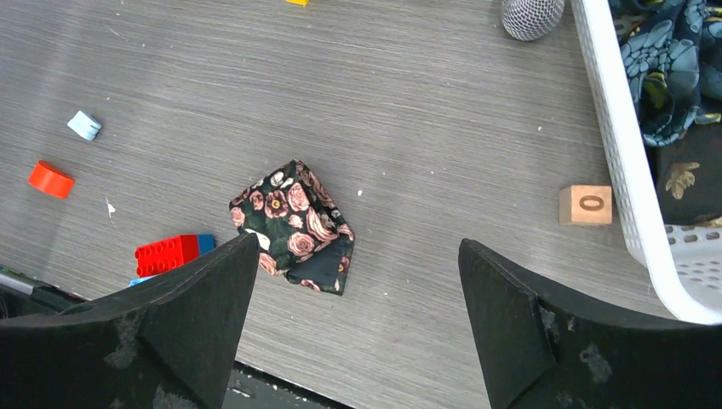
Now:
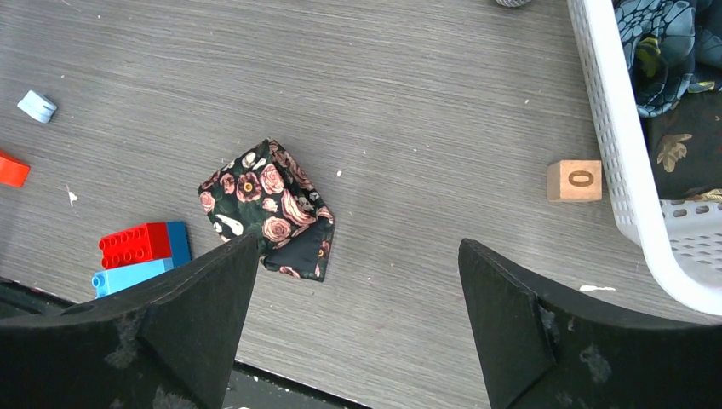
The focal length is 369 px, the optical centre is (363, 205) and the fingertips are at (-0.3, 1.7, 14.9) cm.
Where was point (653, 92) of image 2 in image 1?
[661, 122]
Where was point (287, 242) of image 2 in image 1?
[310, 256]
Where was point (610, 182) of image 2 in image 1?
[621, 207]
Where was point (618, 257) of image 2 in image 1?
[629, 280]
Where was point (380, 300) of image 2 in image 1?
[396, 315]
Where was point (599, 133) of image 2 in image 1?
[610, 159]
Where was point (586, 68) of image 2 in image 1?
[596, 98]
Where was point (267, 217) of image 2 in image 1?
[293, 233]
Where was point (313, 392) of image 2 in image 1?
[330, 402]
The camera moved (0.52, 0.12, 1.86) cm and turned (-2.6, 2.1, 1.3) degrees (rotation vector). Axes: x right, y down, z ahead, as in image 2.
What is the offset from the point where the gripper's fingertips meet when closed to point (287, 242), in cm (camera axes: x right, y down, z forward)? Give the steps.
Same point in image 1: (310, 256)
Lens distortion: small
Without the rotation = (310, 256) rotated by (2.6, -2.1, -1.3) degrees = (297, 241)
Shift in x = 297 − 287 = 10 px
Pixels from centre = 297 − 363 = -66 px
Depth = (focal length × move right − pixels from centre × move ahead) / shift = (369 × 0.52 − (-66) × 1.86) / 10 = (191.88 − (-122.76)) / 10 = 314.64 / 10 = 31.5 cm
Right of the camera = (x − centre x) × depth / focal length = (287 − 363) × 31.5 / 369 = -6.5 cm
Down from the camera = (y − centre y) × depth / focal length = (242 − 205) × 31.5 / 369 = 3.2 cm
Offset = (right, down, depth) − fingertips = (-6.5, 3.2, 31.5) − (-0.3, 1.7, 14.9) = (-6.2, 1.5, 16.6) cm
Would closing now pinch that exact spot? no
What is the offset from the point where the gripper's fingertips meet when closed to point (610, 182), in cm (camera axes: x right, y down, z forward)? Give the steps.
Same point in image 1: (621, 207)
Lens distortion: small, but there's too little parallax to triangulate reliably
Depth ≈ 28.1 cm
Right of the camera ≈ 19.1 cm
Down from the camera ≈ -1.8 cm
Offset = (right, down, depth) − fingertips = (19.1, -1.8, 28.1) − (-0.3, 1.7, 14.9) = (19.4, -3.5, 13.2) cm
Would closing now pinch that exact spot? no
